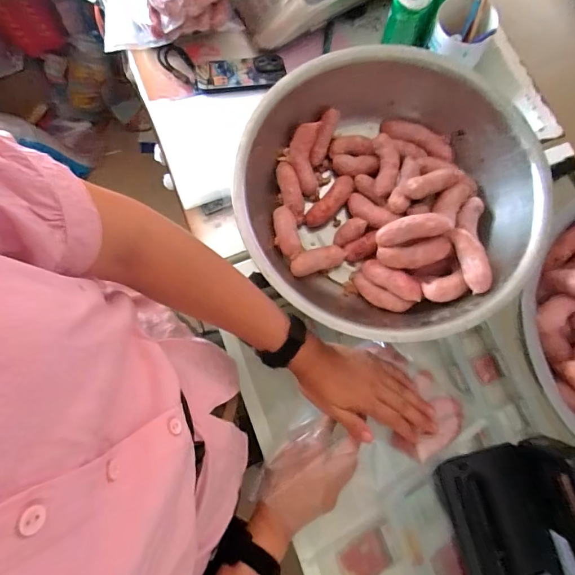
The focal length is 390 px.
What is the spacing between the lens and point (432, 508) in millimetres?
673

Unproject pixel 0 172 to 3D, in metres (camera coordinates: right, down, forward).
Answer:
(-0.157, -0.063, 0.215)

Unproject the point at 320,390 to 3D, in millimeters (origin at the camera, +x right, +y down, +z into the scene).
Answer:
(39, 121, 458)

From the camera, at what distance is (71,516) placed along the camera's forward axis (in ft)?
0.61

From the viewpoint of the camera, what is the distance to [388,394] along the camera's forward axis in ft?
1.56

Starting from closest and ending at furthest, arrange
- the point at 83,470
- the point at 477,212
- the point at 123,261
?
the point at 83,470, the point at 123,261, the point at 477,212

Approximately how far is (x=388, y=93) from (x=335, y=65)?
8.9cm

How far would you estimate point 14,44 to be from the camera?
1227 millimetres

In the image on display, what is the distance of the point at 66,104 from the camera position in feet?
4.63

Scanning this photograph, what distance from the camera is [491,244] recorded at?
1.709 ft

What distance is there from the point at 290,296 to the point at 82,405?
10.71 inches

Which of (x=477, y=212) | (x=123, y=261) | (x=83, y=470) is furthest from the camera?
(x=477, y=212)

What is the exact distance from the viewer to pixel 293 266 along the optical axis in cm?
51.7

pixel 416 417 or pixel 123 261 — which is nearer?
pixel 123 261

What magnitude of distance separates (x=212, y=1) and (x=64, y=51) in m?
0.94

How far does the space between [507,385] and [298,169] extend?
2.189ft

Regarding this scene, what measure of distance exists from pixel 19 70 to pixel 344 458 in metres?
1.54

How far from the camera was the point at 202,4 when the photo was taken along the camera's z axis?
63.8cm

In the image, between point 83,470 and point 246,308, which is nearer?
point 83,470

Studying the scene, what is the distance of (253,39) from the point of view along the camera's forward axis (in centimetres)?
70.5

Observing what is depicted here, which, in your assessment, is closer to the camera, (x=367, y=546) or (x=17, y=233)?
(x=17, y=233)

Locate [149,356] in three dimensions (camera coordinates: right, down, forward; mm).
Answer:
(-110, 55, 312)

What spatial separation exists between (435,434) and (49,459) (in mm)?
441
